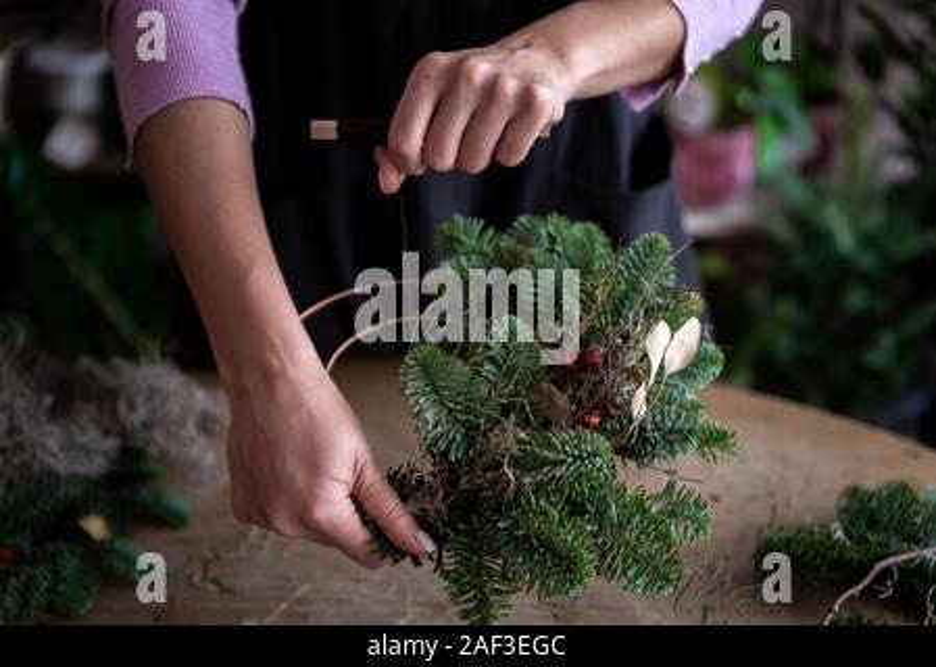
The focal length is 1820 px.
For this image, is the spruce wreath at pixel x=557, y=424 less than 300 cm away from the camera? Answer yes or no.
yes
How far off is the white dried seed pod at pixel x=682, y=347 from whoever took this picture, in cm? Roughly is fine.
Around 121 cm.
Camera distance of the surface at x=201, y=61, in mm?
Estimated at 1259 mm.
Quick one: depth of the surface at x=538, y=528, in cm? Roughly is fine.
That's 114 cm.
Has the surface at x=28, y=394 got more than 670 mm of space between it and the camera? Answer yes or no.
yes
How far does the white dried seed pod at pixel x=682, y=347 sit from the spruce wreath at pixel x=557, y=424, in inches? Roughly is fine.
Roughly 4 in.
